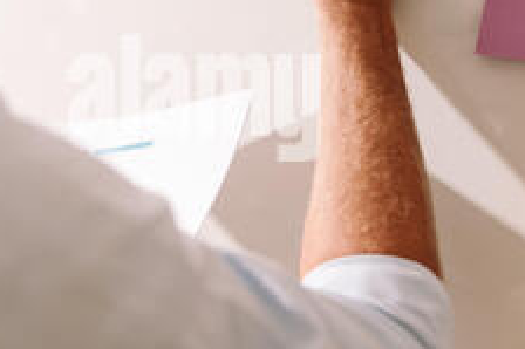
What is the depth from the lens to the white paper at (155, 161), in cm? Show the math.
Edges: (63, 128), (246, 128)
Actual span across the view ≈ 19.9 cm
Apparent span = 246 - 63 = 183 px
Focal length ≈ 610 px
Depth = focal length * actual span / apparent span = 610 * 19.9 / 183 = 66.3 cm
